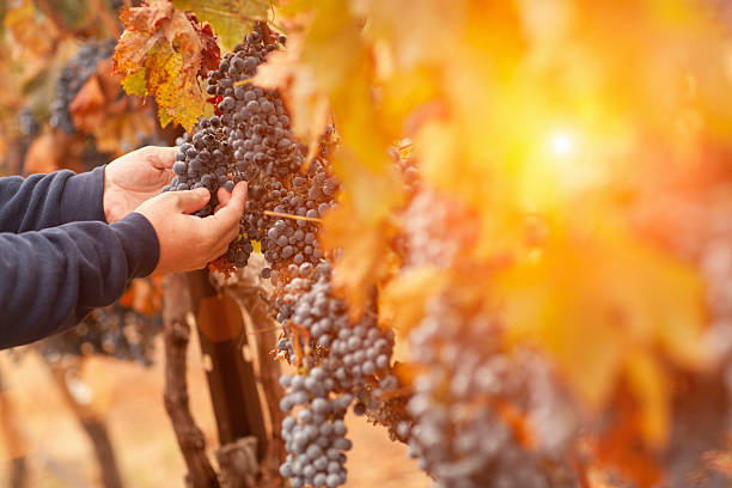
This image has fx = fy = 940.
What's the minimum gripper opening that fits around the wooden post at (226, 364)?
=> roughly 8 cm
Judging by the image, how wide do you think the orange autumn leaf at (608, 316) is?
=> roughly 12 cm
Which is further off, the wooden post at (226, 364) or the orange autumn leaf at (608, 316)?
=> the wooden post
